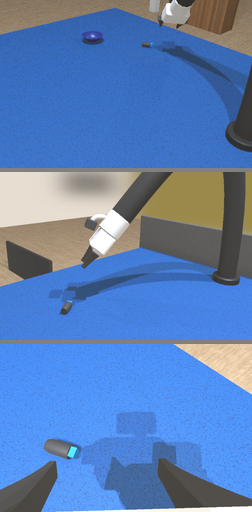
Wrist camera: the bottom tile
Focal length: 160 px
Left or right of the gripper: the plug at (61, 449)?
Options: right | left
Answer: left
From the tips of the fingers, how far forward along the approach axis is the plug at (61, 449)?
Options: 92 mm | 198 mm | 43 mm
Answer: 92 mm
